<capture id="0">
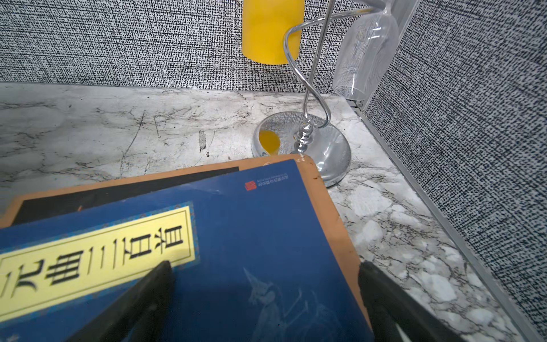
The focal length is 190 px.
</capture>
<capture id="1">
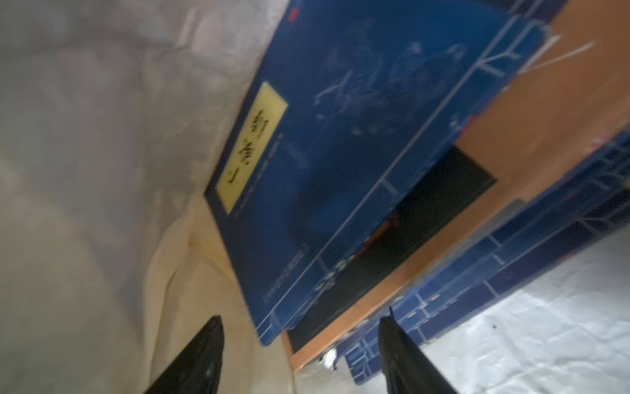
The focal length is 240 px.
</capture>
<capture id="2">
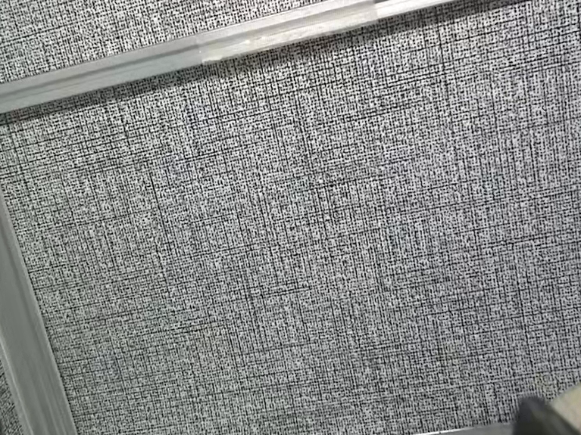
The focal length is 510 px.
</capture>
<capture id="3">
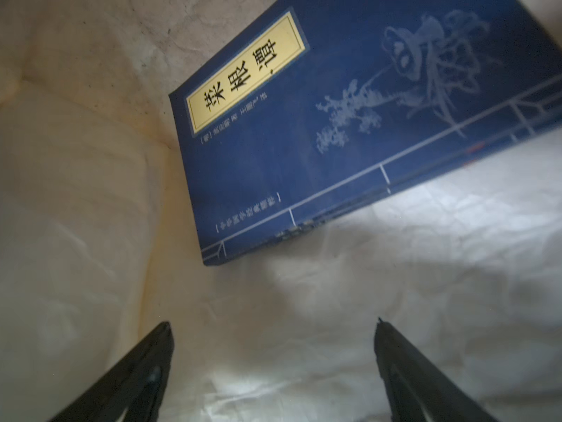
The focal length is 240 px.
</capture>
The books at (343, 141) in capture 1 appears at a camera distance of 12.0 centimeters.
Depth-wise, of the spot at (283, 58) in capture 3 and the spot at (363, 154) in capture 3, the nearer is the spot at (363, 154) in capture 3.
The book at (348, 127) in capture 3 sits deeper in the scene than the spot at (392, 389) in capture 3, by 2.9 centimeters.
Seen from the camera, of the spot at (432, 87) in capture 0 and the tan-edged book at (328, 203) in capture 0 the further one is the spot at (432, 87) in capture 0.
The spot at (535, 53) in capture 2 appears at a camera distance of 53.7 centimeters.
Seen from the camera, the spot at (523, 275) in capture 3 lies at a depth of 10.7 centimeters.
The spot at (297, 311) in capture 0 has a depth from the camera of 8.7 centimeters.
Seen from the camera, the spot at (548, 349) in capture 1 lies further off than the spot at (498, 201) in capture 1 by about 3.5 centimeters.
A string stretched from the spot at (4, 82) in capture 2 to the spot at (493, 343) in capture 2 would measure 62.5 centimeters.
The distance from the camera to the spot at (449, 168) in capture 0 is 31.5 centimeters.
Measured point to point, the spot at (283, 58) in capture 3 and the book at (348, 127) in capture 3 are 5.8 centimeters apart.
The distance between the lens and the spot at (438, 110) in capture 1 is 9.2 centimeters.
